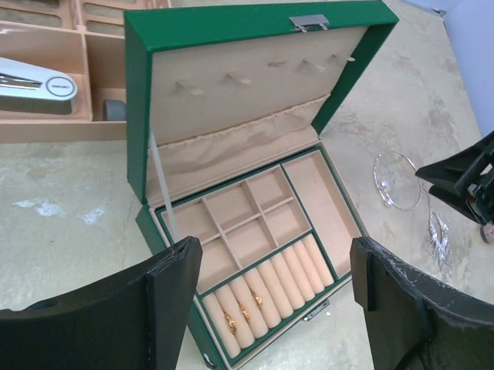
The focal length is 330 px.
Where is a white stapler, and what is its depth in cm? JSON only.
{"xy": [34, 89], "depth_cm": 28.0}
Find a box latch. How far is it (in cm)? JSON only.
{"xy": [313, 22], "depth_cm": 22.4}
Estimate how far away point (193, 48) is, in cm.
20.0
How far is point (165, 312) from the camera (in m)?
0.106
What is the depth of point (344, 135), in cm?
53.5
